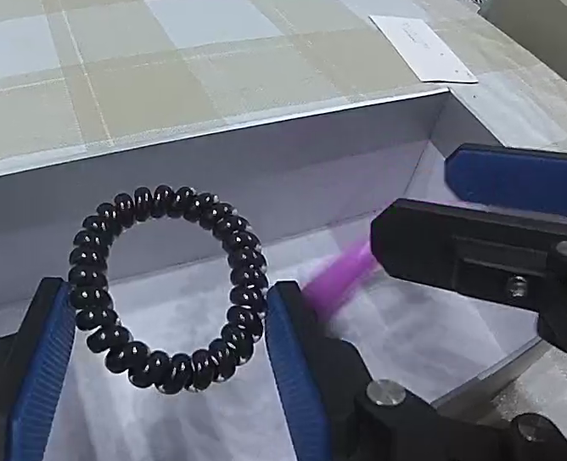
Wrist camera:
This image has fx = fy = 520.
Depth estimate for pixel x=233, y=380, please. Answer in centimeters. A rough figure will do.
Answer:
17 centimeters or so.
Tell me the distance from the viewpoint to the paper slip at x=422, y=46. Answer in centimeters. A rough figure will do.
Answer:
That's 35 centimeters.
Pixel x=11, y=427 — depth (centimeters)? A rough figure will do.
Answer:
Its depth is about 7 centimeters.
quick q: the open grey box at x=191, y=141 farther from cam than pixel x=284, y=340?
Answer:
yes
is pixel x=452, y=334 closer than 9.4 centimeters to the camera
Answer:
no
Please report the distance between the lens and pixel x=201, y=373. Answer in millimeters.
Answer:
I'd estimate 111 millimeters.
